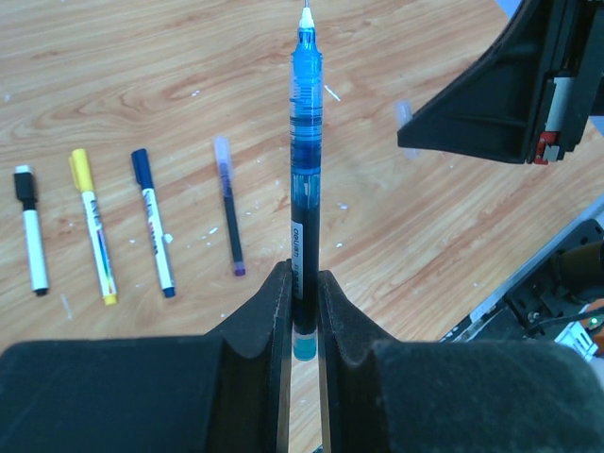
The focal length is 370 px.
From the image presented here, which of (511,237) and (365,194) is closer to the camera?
(365,194)

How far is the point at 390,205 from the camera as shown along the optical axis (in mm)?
410

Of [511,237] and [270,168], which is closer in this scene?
[270,168]

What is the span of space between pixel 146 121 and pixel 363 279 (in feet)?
0.874

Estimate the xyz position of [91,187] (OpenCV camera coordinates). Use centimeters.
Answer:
(-18.9, -3.7, 31.9)

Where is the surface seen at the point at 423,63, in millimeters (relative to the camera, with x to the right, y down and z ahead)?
(157, -225, 496)

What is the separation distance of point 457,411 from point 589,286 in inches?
18.58

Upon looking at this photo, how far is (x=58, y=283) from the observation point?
0.970 ft

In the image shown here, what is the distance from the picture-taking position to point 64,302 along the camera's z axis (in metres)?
0.293

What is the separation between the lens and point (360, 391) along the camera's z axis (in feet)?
0.146

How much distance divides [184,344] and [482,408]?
2.8 cm

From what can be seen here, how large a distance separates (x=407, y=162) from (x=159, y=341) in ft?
1.415

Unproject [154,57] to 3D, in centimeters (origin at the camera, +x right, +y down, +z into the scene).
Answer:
(-16.1, -18.2, 38.4)

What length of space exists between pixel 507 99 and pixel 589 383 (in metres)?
0.217

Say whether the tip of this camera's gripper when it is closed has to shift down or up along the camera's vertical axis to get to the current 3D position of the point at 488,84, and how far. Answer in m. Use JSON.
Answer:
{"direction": "up", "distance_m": 0.102}

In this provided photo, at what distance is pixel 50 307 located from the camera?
0.289 m

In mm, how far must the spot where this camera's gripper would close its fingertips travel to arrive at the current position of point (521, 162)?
157

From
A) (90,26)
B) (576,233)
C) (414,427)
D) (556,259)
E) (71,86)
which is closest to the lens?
(414,427)

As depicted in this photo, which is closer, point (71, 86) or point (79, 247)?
point (79, 247)

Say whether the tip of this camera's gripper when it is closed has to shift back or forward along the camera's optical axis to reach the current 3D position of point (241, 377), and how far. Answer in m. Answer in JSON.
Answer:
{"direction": "back", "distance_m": 0.103}

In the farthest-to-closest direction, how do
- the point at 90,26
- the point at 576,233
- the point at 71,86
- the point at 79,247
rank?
the point at 576,233
the point at 90,26
the point at 71,86
the point at 79,247

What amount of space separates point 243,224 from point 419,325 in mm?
205

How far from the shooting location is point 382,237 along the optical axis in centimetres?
39.5

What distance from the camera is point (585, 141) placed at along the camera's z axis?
545 millimetres

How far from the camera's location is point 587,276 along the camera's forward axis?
395 millimetres

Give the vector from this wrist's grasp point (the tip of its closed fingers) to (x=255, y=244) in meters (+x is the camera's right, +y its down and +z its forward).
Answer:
(-0.049, -0.004, 0.203)

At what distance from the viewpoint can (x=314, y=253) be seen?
12.3 centimetres
